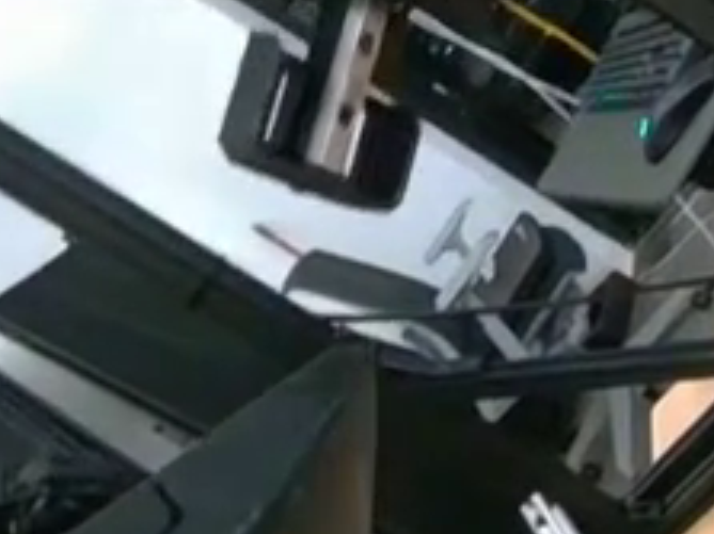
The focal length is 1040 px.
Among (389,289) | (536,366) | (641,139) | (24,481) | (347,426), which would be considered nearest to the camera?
(347,426)

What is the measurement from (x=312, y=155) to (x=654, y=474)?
0.63 metres

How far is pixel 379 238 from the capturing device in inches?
145.52

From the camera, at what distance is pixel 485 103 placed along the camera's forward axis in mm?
3600

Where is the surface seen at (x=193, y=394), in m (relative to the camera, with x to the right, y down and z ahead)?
(-0.442, 0.352, 2.995)

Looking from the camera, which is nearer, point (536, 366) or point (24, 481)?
point (536, 366)

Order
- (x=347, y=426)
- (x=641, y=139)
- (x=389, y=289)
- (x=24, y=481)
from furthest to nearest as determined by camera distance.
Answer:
(x=389, y=289), (x=641, y=139), (x=24, y=481), (x=347, y=426)

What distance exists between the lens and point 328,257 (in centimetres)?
320.5

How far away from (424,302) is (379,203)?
274.7cm

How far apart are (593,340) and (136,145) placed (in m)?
1.69

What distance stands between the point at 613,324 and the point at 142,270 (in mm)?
2688

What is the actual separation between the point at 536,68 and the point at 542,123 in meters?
0.23

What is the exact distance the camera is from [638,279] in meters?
3.53

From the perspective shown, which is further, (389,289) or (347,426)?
(389,289)

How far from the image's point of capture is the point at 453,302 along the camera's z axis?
2.87 m

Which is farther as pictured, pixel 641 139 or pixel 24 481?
pixel 641 139

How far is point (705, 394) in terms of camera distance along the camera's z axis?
828mm

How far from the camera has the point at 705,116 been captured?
1056mm

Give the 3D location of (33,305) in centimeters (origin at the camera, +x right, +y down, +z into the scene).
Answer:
(-90.0, 10.2, 307.0)

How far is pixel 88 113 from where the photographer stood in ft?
11.84

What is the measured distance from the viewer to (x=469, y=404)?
0.75m

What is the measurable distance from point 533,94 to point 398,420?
9.730 feet

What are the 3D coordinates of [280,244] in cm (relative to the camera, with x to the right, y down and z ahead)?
(-25.6, -8.4, 371.8)
